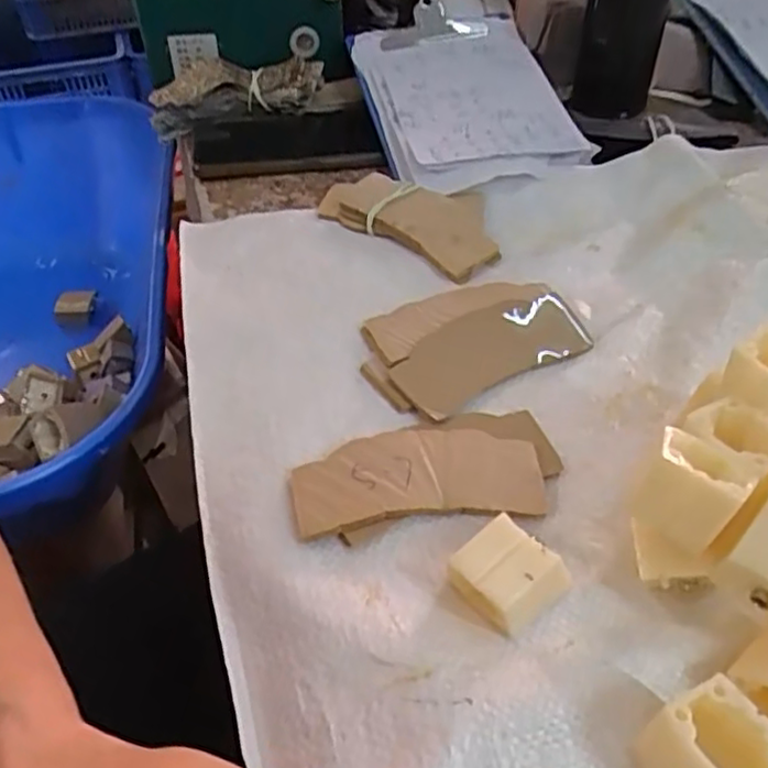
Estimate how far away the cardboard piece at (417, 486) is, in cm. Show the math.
Edges: (289, 491), (539, 465)
Real size ~ 11.5 cm
Size in the image = sqrt((539 - 289)**2 + (491 - 465)**2) = 251 px
Focal length ~ 720 px
Depth = focal length * real size / size in the image = 720 * 11.5 / 251 = 33.0 cm
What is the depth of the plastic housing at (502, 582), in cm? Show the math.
Edges: (474, 535), (542, 611)
Real size ~ 4.0 cm
Size in the image = sqrt((542 - 474)**2 + (611 - 535)**2) = 102 px
Depth = focal length * real size / size in the image = 720 * 4.0 / 102 = 28.2 cm
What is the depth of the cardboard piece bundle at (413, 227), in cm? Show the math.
Edges: (337, 183), (496, 259)
Real size ~ 11.8 cm
Size in the image = sqrt((496 - 337)**2 + (259 - 183)**2) = 176 px
Depth = focal length * real size / size in the image = 720 * 11.8 / 176 = 48.3 cm
